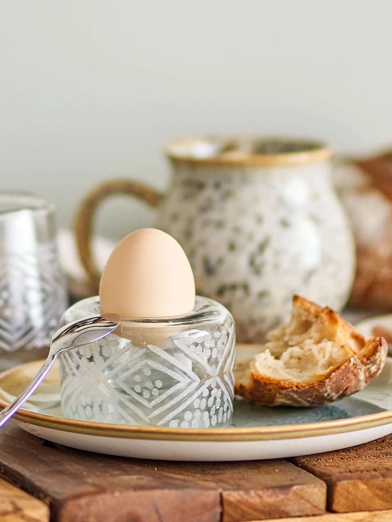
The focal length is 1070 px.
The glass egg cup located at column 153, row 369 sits 45.6 centimeters from the camera.
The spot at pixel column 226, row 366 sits 48.0 centimeters from the camera.
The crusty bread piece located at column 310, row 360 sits 49.7 centimeters from the camera.
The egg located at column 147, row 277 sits 47.1 centimeters from the camera.
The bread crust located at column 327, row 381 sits 46.7 centimeters from the camera.
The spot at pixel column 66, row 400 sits 47.3 centimeters from the camera.
